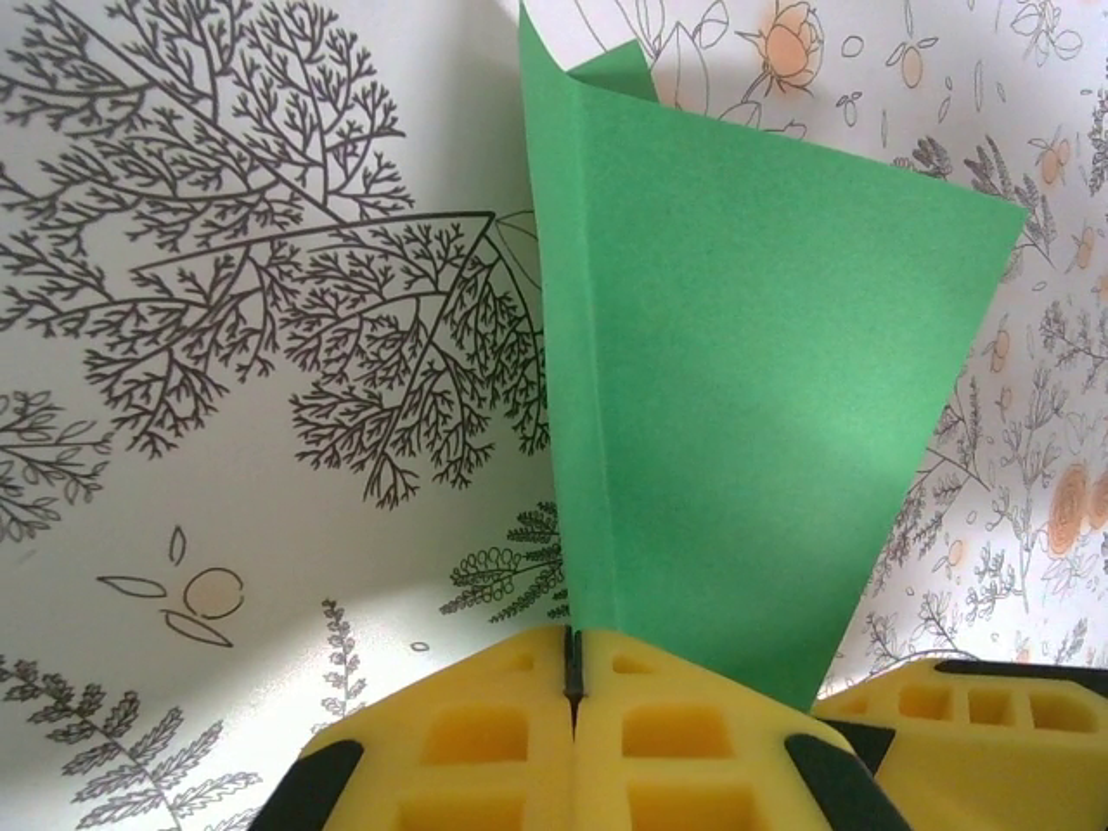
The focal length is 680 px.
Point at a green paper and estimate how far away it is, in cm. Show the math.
Pixel: (767, 302)
Opposite edges: (571, 598), (767, 134)
Apparent size = √((767 − 571)² + (598 − 134)²) = 504 px
Actual size ≈ 8.1 cm
Distance from the camera = focal length × actual size / apparent size = 680 × 8.1 / 504 = 10.9 cm
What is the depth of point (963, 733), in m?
0.127
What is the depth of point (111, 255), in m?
0.078
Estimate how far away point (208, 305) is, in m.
0.085
